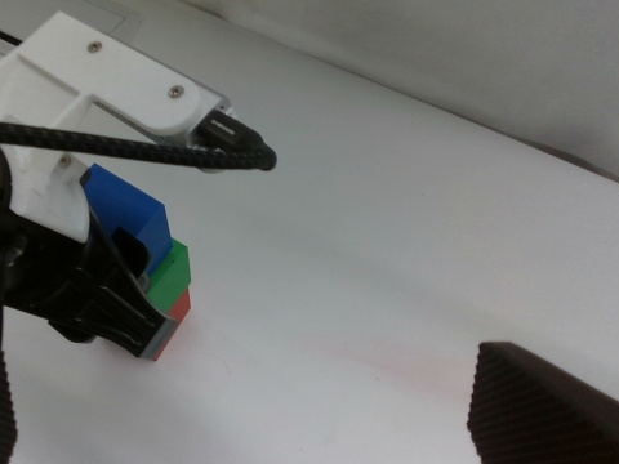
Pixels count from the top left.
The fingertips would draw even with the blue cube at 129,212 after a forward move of 21.1cm.
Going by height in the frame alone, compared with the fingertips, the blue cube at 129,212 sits higher.
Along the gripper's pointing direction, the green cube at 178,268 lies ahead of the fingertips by 25.4cm.
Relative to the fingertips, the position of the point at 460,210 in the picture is higher.
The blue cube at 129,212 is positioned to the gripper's left.
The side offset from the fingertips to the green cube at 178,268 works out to 3.9cm left.
